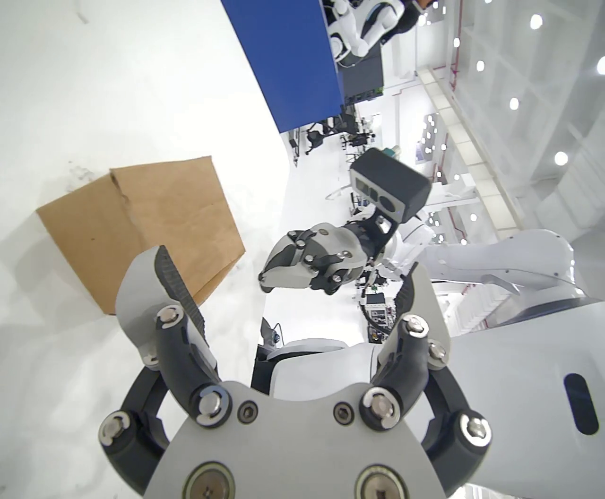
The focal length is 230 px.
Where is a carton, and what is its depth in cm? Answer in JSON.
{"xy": [142, 221], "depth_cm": 11.8}
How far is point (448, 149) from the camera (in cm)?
634.5
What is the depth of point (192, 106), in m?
0.264
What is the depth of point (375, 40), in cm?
162.2
